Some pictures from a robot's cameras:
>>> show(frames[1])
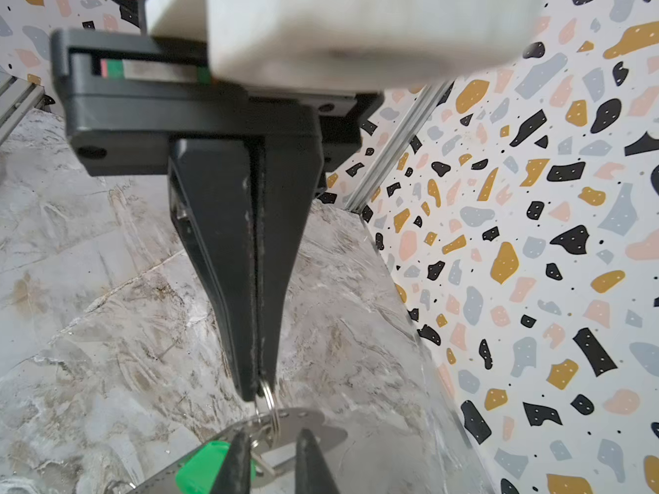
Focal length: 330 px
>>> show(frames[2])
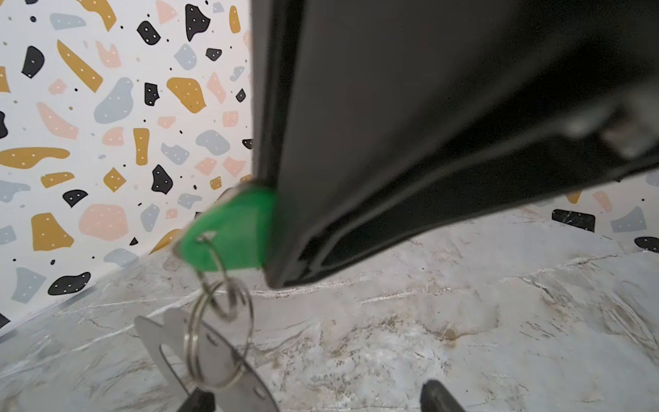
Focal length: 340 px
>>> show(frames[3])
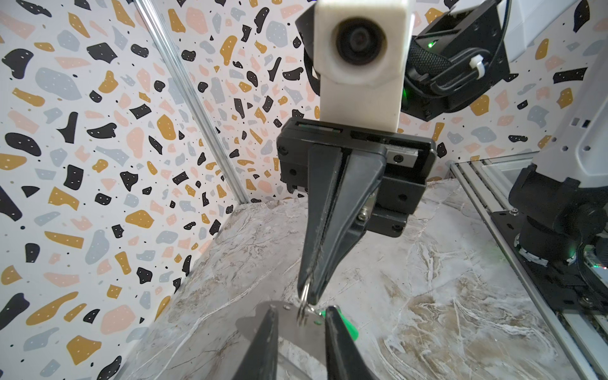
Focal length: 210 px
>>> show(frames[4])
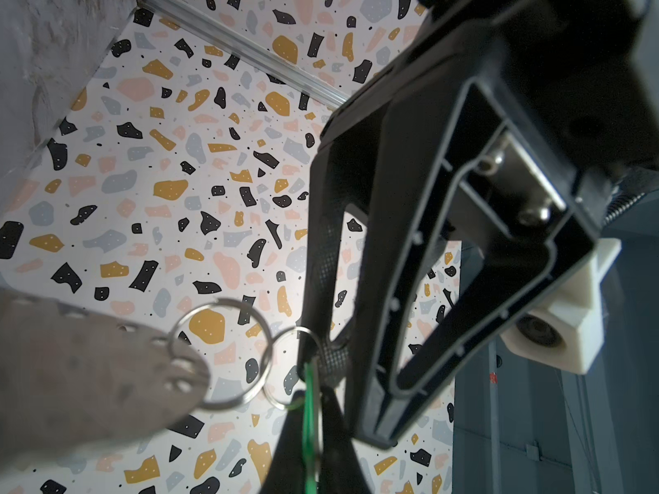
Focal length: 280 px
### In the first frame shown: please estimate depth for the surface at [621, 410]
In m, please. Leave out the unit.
0.452

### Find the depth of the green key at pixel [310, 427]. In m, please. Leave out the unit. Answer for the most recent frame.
0.073

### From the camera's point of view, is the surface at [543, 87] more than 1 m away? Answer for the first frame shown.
No.

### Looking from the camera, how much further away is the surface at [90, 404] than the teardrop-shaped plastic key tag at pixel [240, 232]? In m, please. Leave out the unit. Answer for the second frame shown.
0.250

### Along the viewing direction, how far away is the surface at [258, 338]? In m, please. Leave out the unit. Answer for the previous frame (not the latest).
0.075

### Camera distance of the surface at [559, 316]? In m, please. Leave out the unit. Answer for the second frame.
0.375

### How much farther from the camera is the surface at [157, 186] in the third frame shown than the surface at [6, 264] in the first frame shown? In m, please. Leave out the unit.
0.259

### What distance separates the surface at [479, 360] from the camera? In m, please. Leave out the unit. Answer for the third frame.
0.282

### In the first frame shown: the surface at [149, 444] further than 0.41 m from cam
No.

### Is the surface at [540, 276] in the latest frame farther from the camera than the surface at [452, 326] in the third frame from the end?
No.

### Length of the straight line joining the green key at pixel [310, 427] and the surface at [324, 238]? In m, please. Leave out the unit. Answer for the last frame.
0.053

